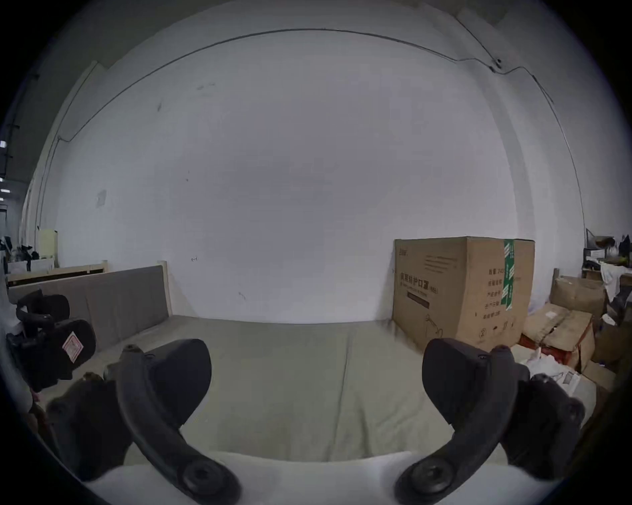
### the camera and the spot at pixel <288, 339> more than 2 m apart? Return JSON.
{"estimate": false}

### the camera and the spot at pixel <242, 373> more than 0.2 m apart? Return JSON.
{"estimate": true}

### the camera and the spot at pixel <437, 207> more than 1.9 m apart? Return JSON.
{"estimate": false}

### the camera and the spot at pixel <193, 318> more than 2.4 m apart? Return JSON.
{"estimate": false}

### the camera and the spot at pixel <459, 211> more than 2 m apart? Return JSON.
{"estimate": false}

